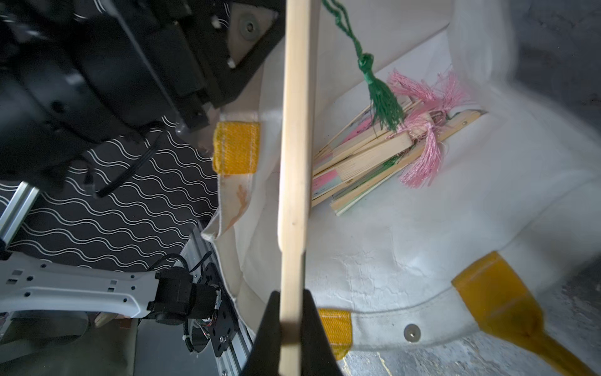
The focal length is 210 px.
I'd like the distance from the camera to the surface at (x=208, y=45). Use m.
0.124 m, roughly.
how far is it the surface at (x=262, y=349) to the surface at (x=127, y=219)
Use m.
0.698 m or so.
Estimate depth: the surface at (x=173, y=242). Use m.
Maybe 0.684 m.
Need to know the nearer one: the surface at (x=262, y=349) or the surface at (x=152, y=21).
Going with the surface at (x=262, y=349).
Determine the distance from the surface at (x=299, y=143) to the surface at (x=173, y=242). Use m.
roughly 0.751 m
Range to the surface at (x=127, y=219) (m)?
0.591 m from the camera.
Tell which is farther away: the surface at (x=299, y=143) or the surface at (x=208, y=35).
The surface at (x=208, y=35) is the more distant one.
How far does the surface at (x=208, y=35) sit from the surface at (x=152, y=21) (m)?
0.032 m
